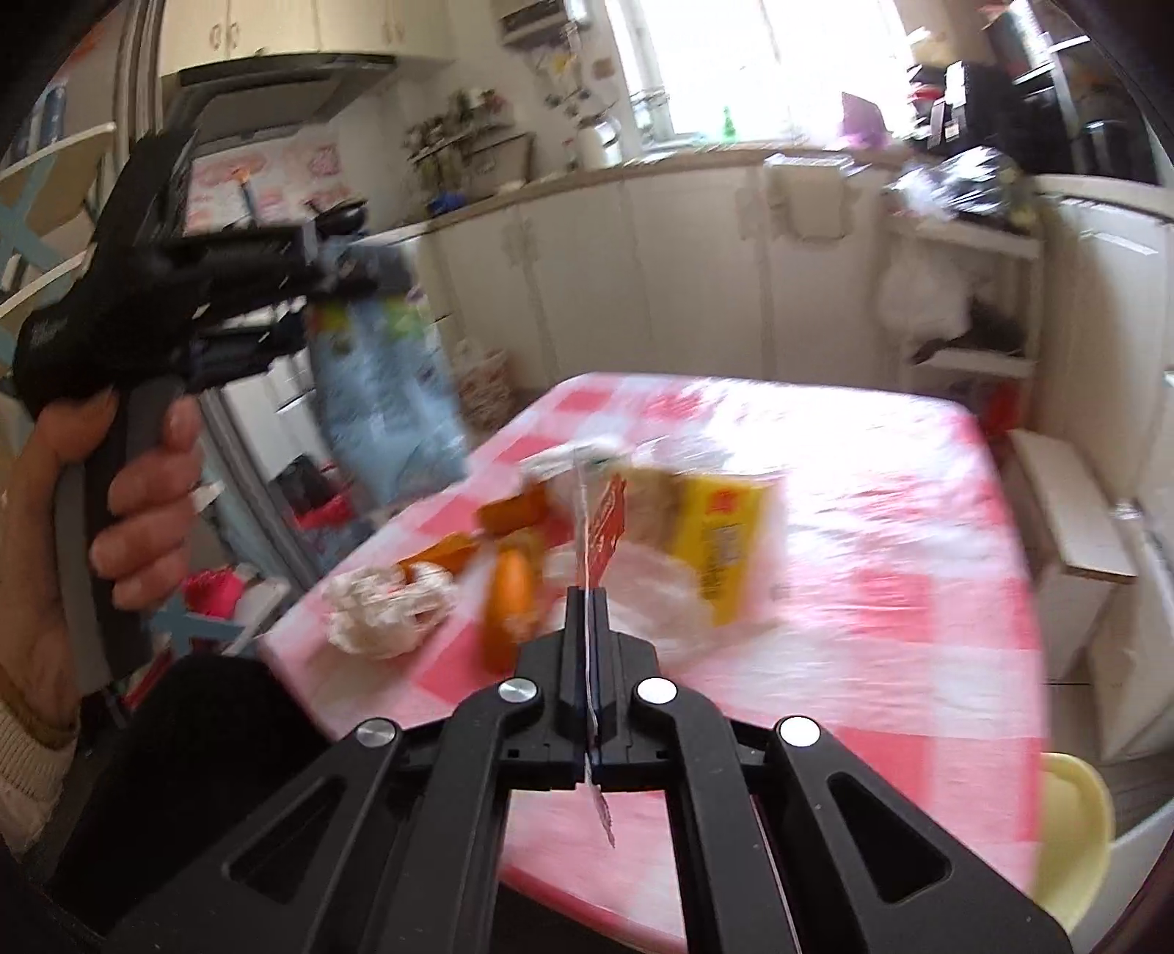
- how far away is the white plastic bag at (x=654, y=588) from the yellow pack at (x=716, y=544)
A. 4.2 centimetres
B. 2.3 centimetres
- A
- How do the white plastic bag and the pink checked tablecloth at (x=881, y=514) compare, which is closer to the camera?
A. the pink checked tablecloth
B. the white plastic bag
- B
- Find the distance between the yellow pack and the camera.
A. 44.8 centimetres
B. 12.8 centimetres
C. 6.8 centimetres
D. 23.9 centimetres
- D
- How far off is the crumpled white tissue from whoever took this picture?
A. 12.0 centimetres
B. 23.3 centimetres
C. 6.2 centimetres
D. 3.2 centimetres
- B
- Edge to edge, how wide is the yellow pack?
A. 5.0 centimetres
B. 2.3 centimetres
C. 1.1 centimetres
- A
